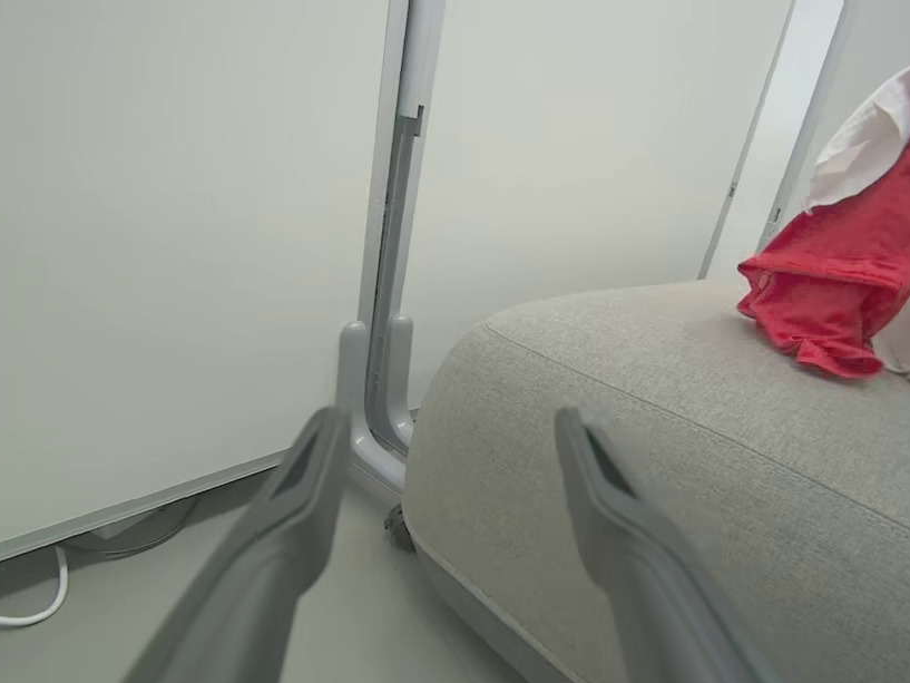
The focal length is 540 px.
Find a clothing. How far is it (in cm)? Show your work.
Position in the image: (894, 224)
Endpoints: (851, 377), (909, 68)
Apparent span = sqrt((909 - 851)**2 + (377 - 68)**2) = 314 px
Actual span ~ 21.1 cm
Distance from the camera = focal length * actual span / apparent span = 540 * 21.1 / 314 = 36.3 cm
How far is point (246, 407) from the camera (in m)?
0.610
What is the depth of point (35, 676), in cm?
44.5
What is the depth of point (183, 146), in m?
0.455
